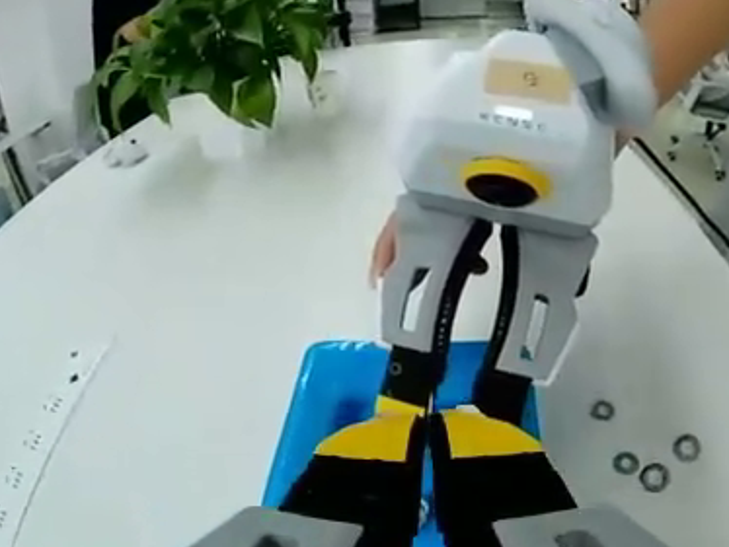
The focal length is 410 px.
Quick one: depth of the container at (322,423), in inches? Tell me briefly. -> The estimated depth of the container at (322,423) from the camera is 8.8 inches.
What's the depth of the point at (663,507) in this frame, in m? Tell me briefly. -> The z-distance from the camera to the point at (663,507) is 0.153 meters.
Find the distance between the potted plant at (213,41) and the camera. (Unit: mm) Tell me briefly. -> The potted plant at (213,41) appears at a camera distance of 458 millimeters.
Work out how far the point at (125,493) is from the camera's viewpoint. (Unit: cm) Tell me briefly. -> The point at (125,493) is at a depth of 21.1 centimeters.
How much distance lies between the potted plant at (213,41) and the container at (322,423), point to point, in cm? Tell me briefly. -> As the crow flies, the potted plant at (213,41) to the container at (322,423) is 48.8 centimeters.
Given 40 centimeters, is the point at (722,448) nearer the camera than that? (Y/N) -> Y
